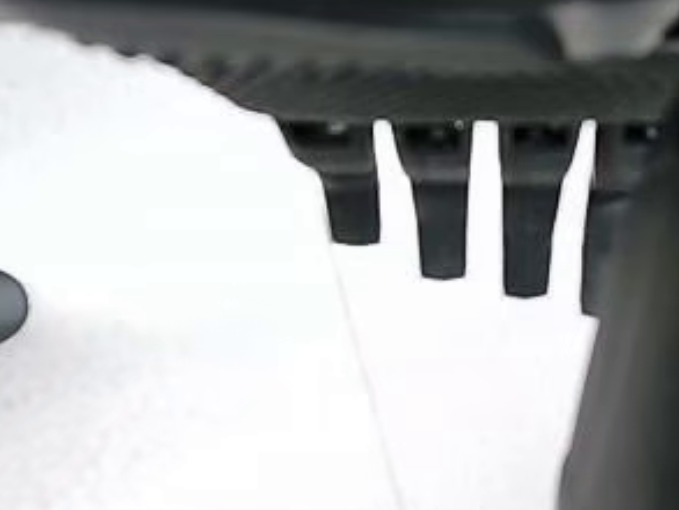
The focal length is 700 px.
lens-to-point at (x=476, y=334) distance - 28.2 inches
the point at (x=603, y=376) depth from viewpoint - 2.8 inches
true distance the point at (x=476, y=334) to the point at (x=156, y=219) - 12.7 inches
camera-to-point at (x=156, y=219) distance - 25.4 inches
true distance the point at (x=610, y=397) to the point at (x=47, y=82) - 25.5 inches
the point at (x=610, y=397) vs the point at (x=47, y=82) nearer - the point at (x=610, y=397)
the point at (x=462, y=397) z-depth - 27.6 inches
